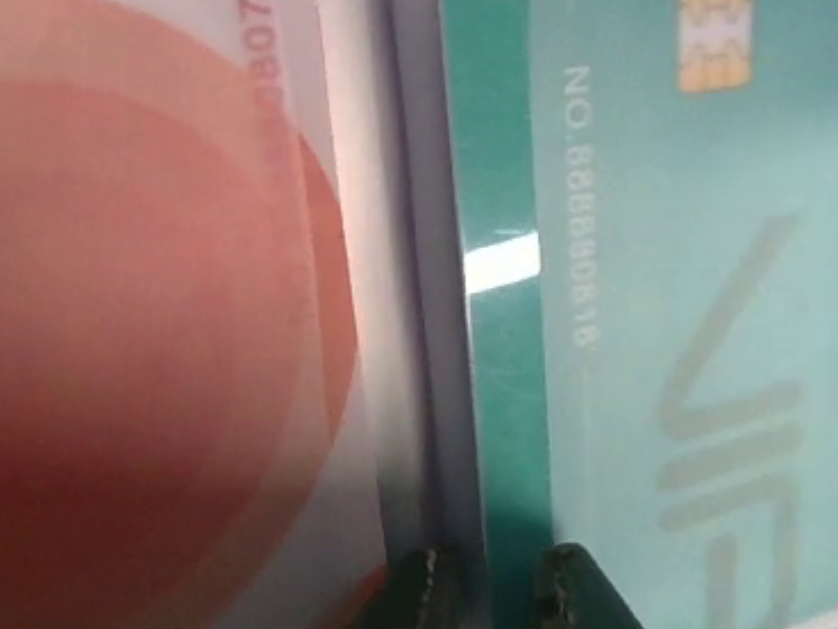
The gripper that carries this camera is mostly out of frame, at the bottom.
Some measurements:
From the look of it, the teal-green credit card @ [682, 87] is 87 millimetres from the camera.
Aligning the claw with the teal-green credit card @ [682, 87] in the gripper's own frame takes 19 millimetres right and 52 millimetres up.
